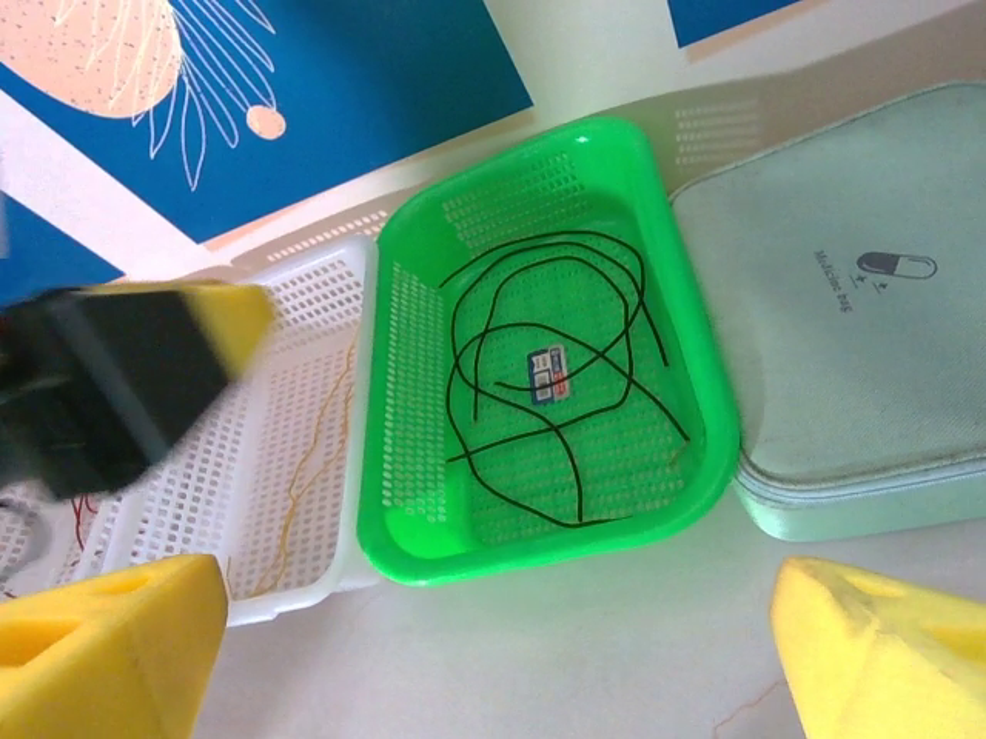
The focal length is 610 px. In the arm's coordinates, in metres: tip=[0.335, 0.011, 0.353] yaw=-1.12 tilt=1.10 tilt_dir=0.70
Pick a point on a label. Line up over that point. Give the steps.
Label: at (549, 384)
Where the gripper would land: (748, 717)
Gap right in the image ~ -0.107 m
Gap up in the image ~ 0.251 m
Image right, in the arm's axes = (cos(yaw), sin(yaw)) = (cos(-1.12), sin(-1.12)) = (0.436, -0.900)
Image up, in the arm's axes = (-sin(yaw), cos(yaw)) = (0.900, 0.436)
Move = gap right * image right + gap up * image up = -0.107 * (0.436, -0.900) + 0.251 * (0.900, 0.436) = (0.179, 0.206) m
Goal = tip + move = (0.335, 0.011) + (0.179, 0.206) = (0.514, 0.217) m
Length of the move = sqrt(0.179**2 + 0.206**2) = 0.273 m
Lined up to begin with (within 0.02 m)? 0.273 >= 0.02, so no
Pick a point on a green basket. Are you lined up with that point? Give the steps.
Green basket: at (580, 468)
Where the gripper would land: (748, 717)
Gap right in the image ~ -0.088 m
Gap up in the image ~ 0.172 m
Image right, in the arm's axes = (cos(yaw), sin(yaw)) = (cos(-1.12), sin(-1.12)) = (0.436, -0.900)
Image up, in the arm's axes = (-sin(yaw), cos(yaw)) = (0.900, 0.436)
Move = gap right * image right + gap up * image up = -0.088 * (0.436, -0.900) + 0.172 * (0.900, 0.436) = (0.116, 0.154) m
Goal = tip + move = (0.335, 0.011) + (0.116, 0.154) = (0.451, 0.165) m
Length of the move = sqrt(0.116**2 + 0.154**2) = 0.193 m
Lined up (within 0.02 m)? 0.193 >= 0.02, so no
